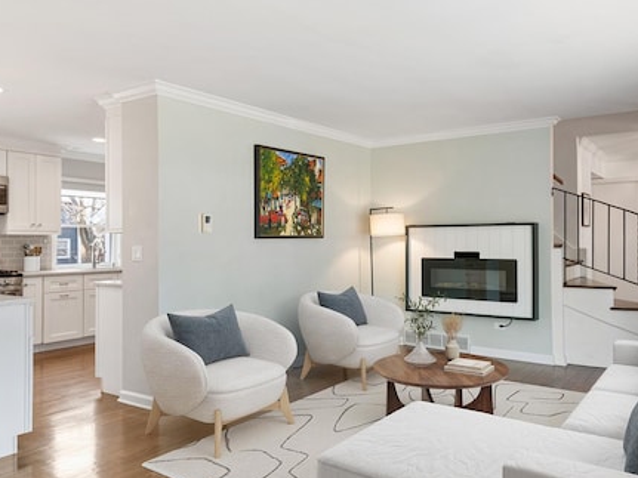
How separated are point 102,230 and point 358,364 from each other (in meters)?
4.76

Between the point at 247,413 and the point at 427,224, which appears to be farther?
the point at 427,224

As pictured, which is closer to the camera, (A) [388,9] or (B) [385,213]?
(A) [388,9]

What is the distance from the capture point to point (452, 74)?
12.6 ft

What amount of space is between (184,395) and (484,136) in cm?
398

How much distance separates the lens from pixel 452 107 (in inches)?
188

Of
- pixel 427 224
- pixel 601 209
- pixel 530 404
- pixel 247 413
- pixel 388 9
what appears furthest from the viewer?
pixel 601 209

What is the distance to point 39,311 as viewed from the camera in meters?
6.39

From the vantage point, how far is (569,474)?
1.60 metres

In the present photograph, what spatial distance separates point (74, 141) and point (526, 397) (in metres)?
5.59

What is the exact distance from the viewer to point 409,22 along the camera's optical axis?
9.61 ft

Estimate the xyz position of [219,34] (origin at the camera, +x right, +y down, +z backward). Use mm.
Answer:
(-562, -1170, -3154)

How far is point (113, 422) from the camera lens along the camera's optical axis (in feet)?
12.8

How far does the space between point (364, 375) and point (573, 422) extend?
216cm

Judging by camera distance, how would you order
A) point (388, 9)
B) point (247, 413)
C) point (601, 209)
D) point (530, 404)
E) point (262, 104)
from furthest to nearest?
point (601, 209)
point (262, 104)
point (530, 404)
point (247, 413)
point (388, 9)

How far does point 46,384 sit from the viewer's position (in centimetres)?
502

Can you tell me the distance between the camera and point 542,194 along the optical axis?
523cm

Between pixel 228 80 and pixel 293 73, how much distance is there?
20.5 inches

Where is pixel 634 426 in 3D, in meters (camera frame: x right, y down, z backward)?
(1.10, 0.65, -1.80)

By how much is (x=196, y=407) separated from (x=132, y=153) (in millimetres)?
2090

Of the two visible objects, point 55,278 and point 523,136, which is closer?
point 523,136

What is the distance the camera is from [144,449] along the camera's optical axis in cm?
337

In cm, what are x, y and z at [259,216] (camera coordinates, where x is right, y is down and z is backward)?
(-53, -20, -493)
